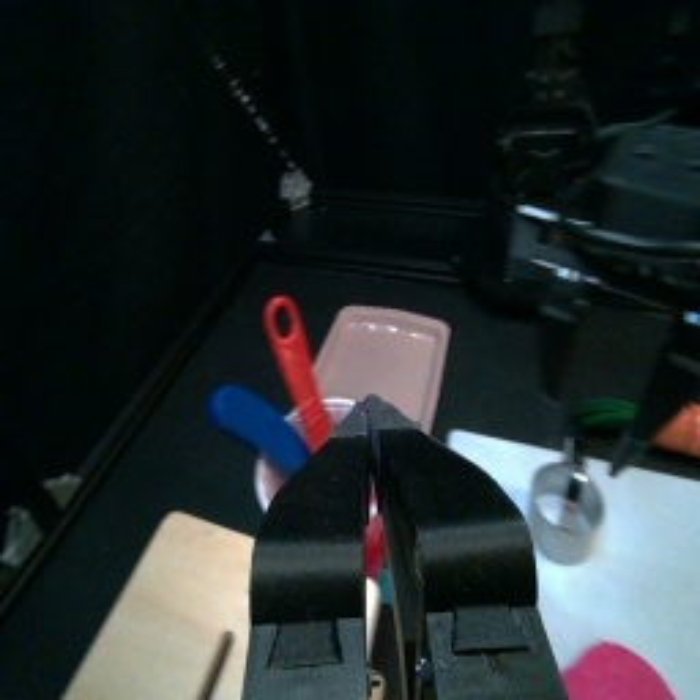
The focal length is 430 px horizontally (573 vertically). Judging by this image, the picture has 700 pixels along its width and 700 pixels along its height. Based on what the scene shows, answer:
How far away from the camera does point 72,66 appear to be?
1.348 ft

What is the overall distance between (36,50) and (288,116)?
0.445 m

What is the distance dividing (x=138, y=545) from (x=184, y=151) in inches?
14.42

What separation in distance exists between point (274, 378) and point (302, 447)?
0.695ft

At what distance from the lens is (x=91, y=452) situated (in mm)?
469

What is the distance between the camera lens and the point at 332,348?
531mm

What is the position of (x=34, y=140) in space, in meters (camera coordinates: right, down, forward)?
(-0.291, -0.146, 0.388)

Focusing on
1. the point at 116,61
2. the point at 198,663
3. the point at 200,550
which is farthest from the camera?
the point at 116,61

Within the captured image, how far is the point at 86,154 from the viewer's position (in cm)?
43.3

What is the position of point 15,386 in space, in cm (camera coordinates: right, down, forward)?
(-31.3, 2.4, 39.4)

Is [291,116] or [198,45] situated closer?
[198,45]

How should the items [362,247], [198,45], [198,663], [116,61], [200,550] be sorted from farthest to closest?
[362,247]
[198,45]
[116,61]
[200,550]
[198,663]

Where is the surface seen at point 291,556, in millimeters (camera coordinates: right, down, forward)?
(-10, 26, 72)

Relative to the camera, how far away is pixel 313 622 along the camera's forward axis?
0.070 metres

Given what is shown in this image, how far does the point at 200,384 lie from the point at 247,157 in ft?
1.001

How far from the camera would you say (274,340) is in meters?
0.303

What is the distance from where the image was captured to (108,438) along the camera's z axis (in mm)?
478

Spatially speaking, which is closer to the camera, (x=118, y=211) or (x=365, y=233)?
(x=118, y=211)

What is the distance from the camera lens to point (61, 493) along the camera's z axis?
1.442 ft

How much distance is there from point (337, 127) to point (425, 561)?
777 millimetres

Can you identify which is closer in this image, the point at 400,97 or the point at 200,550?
the point at 200,550

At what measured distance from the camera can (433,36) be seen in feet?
2.137

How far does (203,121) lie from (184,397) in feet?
0.933
